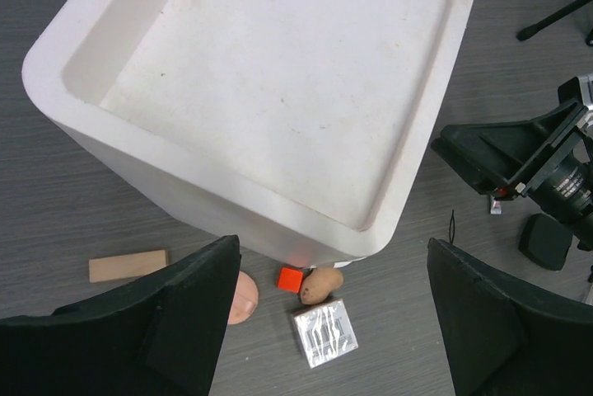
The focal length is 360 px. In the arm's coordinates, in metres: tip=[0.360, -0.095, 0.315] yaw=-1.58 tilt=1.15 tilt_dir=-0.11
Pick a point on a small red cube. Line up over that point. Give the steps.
Small red cube: pixel (291, 276)
Going straight down, the gripper lands at: (279, 277)
Gap right in the picture ≈ 0.013 m
Gap up in the picture ≈ 0.000 m
Picture right, in the arm's axes = (cos(yaw), sin(yaw)) = (cos(-1.58), sin(-1.58)) = (-0.009, -1.000)
Picture up, in the arm's axes = (-sin(yaw), cos(yaw)) = (1.000, -0.009)
Move = gap right * picture right + gap up * picture up = 0.013 * (-0.009, -1.000) + 0.000 * (1.000, -0.009) = (0.000, -0.013) m
Target = tip + move = (0.360, -0.095) + (0.000, -0.013) = (0.360, -0.108) m
Distance to move = sqrt(0.000^2 + (-0.013)^2) = 0.013 m
Already lined up (within 0.02 m)? 0.013 < 0.02, so yes
